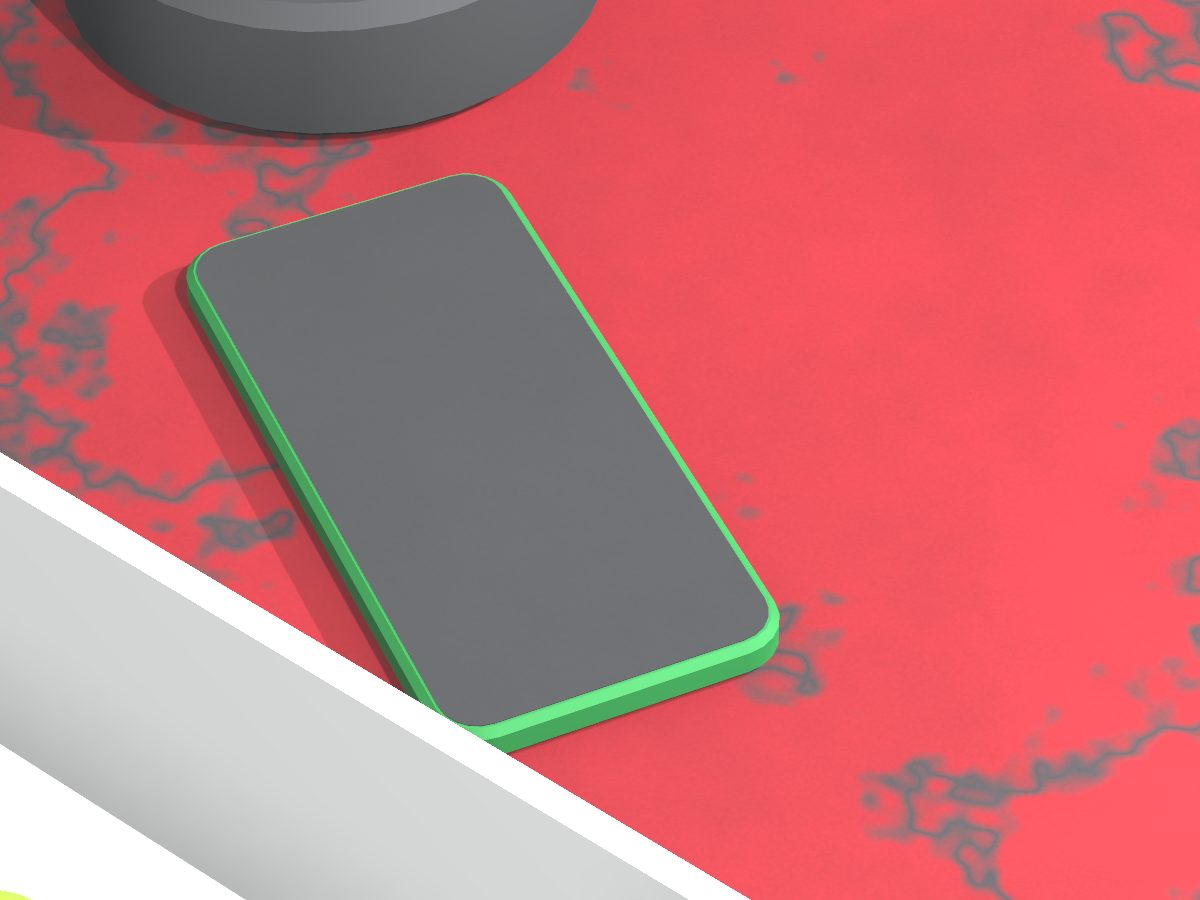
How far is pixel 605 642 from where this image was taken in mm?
812

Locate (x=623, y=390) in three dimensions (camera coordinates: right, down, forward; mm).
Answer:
(5, -11, 858)

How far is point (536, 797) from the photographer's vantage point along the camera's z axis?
697mm

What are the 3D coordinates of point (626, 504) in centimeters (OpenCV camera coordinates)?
(0.5, 1.0, 83.6)

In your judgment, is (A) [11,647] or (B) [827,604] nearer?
(A) [11,647]

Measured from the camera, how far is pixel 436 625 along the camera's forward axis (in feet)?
2.672

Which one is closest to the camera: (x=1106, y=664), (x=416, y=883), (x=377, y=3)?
(x=416, y=883)

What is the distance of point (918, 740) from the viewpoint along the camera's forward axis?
80.6cm

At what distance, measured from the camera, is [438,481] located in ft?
2.757

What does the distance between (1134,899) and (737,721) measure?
0.262 ft

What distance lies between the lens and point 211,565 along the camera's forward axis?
2.744ft

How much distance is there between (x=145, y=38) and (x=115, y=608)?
204 millimetres

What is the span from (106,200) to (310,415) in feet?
0.276

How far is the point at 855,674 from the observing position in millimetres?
817

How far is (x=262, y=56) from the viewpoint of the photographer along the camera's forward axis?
904mm

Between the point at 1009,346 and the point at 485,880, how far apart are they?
0.682 feet

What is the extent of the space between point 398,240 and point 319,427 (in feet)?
0.178

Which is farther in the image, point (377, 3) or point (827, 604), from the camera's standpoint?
point (377, 3)

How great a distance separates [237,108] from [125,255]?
1.65 inches

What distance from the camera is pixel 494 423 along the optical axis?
851 millimetres

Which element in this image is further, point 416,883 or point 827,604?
point 827,604

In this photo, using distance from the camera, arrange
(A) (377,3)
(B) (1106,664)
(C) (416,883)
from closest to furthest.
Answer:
1. (C) (416,883)
2. (B) (1106,664)
3. (A) (377,3)

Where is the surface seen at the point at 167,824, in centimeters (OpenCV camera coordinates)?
(-7.5, 6.5, 77.7)
